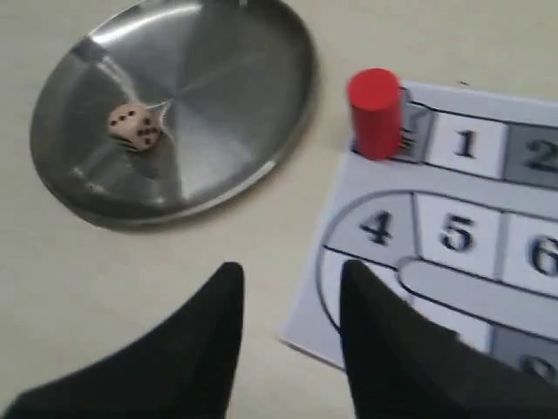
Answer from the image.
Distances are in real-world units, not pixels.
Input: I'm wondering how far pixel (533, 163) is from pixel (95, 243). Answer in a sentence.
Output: It comes to 31 cm.
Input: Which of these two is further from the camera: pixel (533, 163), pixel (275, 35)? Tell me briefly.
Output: Looks like pixel (275, 35).
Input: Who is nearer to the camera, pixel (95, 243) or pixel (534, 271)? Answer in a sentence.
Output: I'd say pixel (534, 271).
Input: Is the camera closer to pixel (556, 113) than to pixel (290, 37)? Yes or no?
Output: Yes.
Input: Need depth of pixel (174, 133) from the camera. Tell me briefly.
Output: About 36 cm.
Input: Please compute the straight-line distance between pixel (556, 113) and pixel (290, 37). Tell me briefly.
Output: About 21 cm, straight-line.
